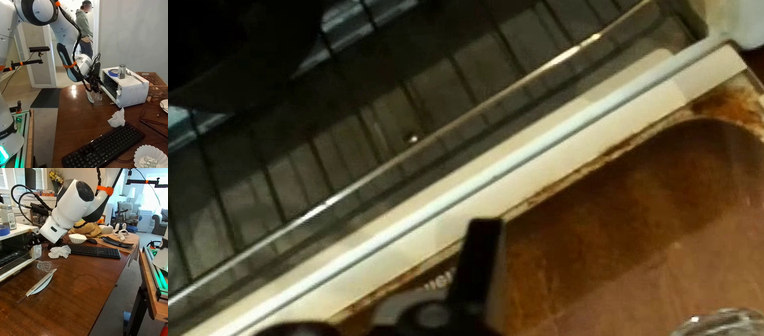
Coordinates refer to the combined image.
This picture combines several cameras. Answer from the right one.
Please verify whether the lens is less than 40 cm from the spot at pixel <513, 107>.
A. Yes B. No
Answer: A.
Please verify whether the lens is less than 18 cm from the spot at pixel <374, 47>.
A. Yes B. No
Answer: B.
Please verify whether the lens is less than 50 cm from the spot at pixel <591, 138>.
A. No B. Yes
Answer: B.
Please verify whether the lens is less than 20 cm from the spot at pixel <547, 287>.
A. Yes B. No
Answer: B.
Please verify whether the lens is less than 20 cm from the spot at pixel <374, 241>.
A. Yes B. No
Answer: B.
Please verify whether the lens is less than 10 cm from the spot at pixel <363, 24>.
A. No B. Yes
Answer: A.
